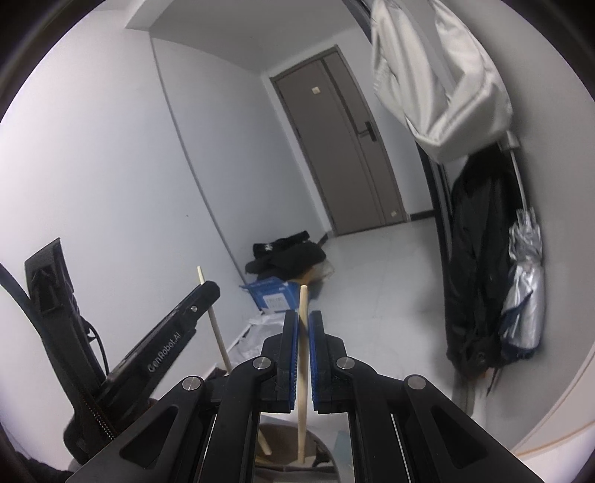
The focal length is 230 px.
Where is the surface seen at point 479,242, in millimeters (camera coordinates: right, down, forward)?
(235, -20, 239)

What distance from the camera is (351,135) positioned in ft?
6.624

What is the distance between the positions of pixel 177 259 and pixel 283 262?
1.892 ft

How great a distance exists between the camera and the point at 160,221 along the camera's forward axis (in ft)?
3.231

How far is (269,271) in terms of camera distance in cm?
128.9

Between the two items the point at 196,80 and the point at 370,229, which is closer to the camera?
the point at 196,80

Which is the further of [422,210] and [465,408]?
[422,210]

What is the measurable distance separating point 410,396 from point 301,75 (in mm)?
2681

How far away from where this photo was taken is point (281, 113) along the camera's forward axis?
7.024ft

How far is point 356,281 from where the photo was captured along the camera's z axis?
5.105 ft

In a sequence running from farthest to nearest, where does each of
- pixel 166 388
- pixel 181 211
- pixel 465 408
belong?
pixel 181 211 > pixel 166 388 > pixel 465 408

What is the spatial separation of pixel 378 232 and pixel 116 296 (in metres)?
2.197

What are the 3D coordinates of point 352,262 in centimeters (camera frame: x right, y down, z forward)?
(40.0, 3.9, 185.7)

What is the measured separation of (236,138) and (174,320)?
179.8 cm

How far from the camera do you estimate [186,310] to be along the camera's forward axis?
161mm

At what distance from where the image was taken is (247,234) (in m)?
1.530

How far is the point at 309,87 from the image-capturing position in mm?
1916
